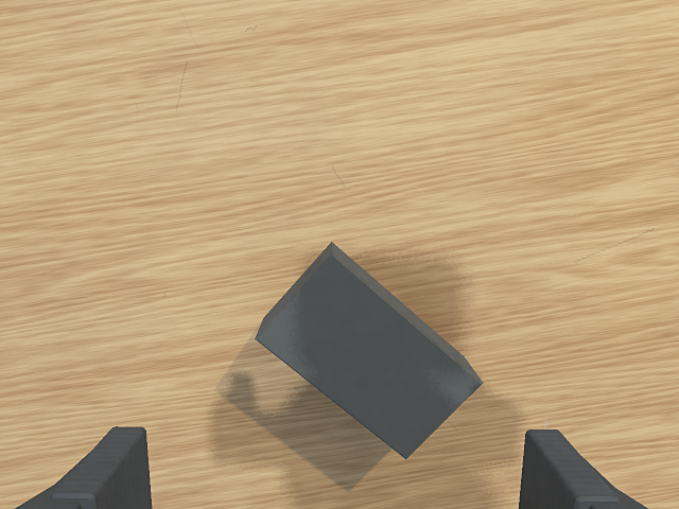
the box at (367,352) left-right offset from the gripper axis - Right by 1.0 centimetres
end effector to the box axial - 5.7 centimetres
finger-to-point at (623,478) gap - 16.3 centimetres
